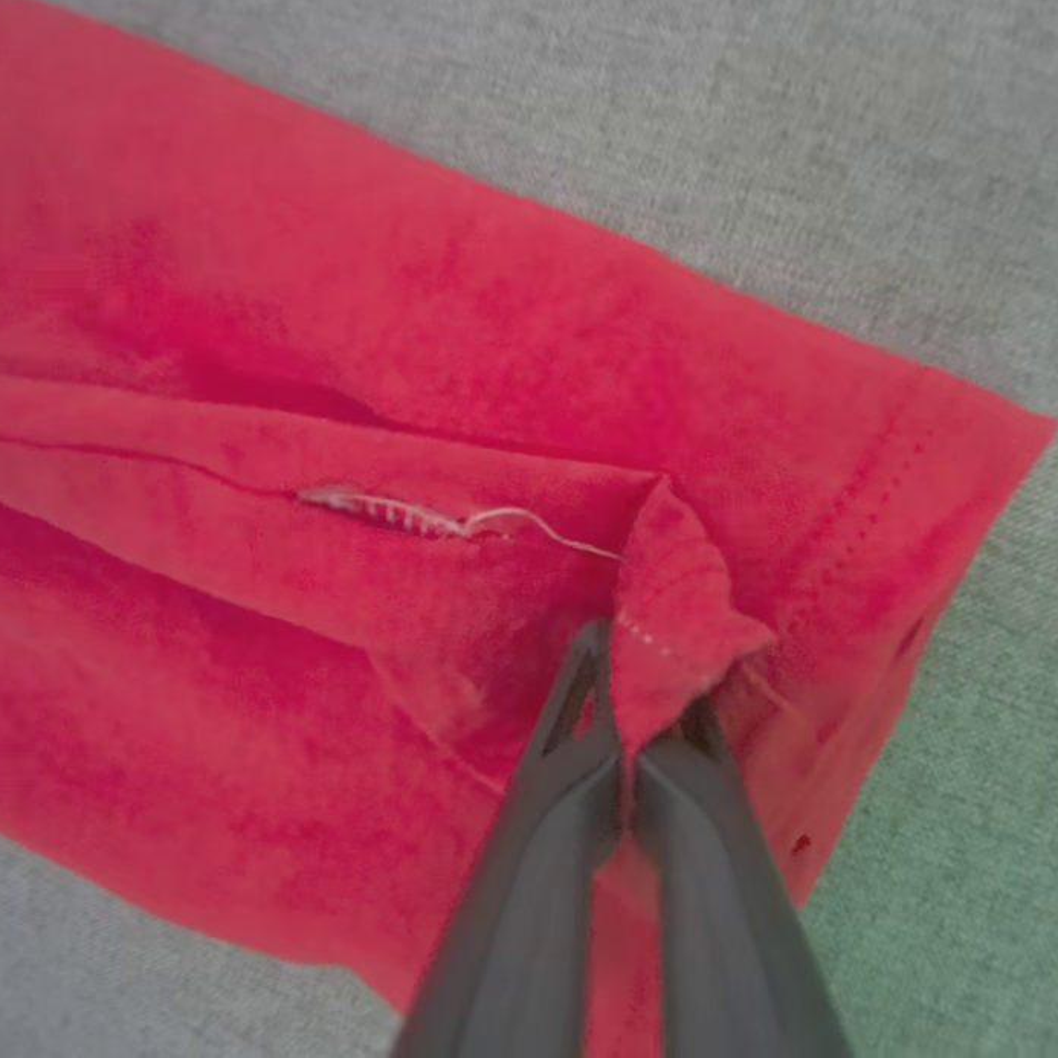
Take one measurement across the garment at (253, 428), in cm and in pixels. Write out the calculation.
True size ≈ 13.4 cm
Opposite edges: (72, 867), (374, 139)
Size in the image = √((374 - 72)² + (867 - 139)²) = 788 px
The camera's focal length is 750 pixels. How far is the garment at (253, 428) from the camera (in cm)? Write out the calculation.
Depth = focal length · true size / size in the image = 750 · 13.4 / 788 = 12.8 cm
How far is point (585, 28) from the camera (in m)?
0.118
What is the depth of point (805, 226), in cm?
11.1
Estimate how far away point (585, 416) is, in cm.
11.1
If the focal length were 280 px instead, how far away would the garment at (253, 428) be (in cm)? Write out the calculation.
Depth = focal length · true size / size in the image = 280 · 13.4 / 788 = 4.8 cm
